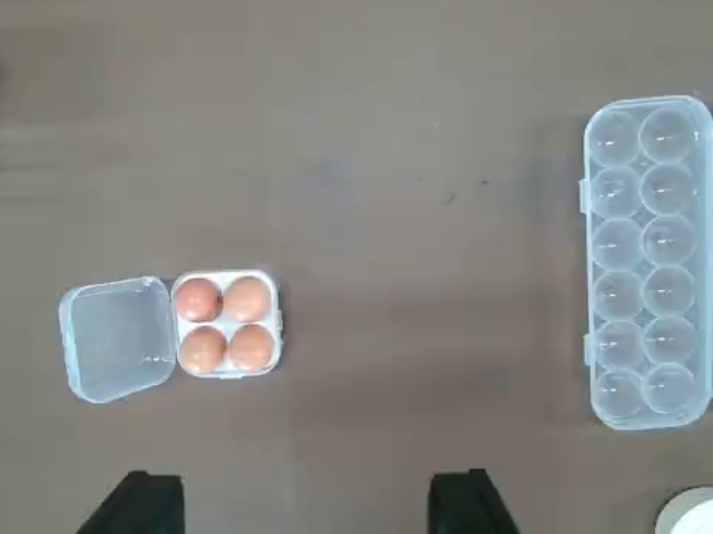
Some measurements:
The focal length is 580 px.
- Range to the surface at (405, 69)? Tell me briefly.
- Relative to the camera, the surface at (405, 69) sits at a depth of 55.3 centimeters.
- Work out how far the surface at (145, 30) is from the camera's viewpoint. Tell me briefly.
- The surface at (145, 30) lies at roughly 55.6 centimeters from the camera.
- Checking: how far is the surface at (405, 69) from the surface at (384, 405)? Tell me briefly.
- Going straight from the surface at (405, 69) to the surface at (384, 405) covers 33.0 centimeters.
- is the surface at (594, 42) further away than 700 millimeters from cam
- no
